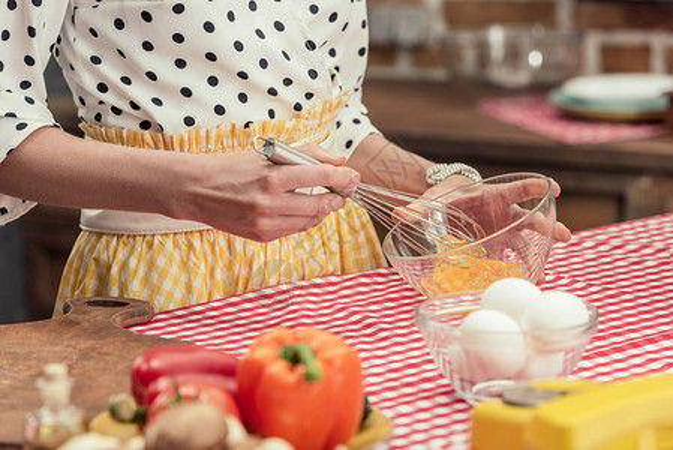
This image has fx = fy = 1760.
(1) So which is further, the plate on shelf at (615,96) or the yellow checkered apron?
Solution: the plate on shelf
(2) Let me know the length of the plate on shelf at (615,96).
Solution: approx. 20 centimetres
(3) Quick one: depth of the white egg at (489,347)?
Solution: approx. 140 centimetres
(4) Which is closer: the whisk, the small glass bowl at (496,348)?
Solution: the small glass bowl
